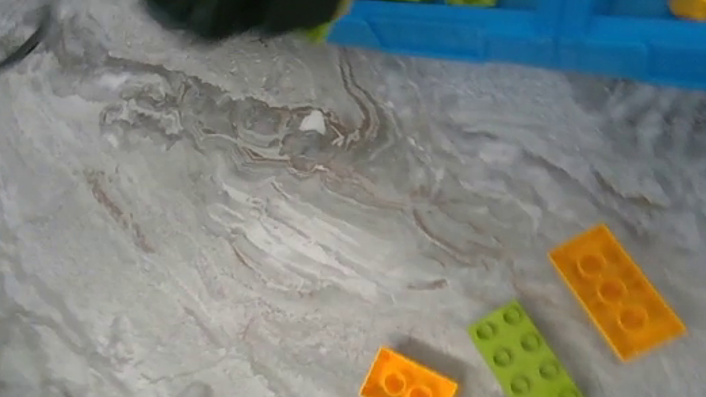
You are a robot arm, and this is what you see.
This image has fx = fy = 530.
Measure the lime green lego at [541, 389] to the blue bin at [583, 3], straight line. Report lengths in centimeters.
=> About 19.1 cm
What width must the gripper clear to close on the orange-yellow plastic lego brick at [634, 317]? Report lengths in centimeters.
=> About 3.1 cm
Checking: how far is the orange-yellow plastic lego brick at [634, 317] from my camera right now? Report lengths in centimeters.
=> About 25.5 cm
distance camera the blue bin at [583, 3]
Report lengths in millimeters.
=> About 253 mm
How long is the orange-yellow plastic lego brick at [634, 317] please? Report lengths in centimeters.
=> About 6.2 cm
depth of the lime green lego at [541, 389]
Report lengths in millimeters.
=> About 266 mm
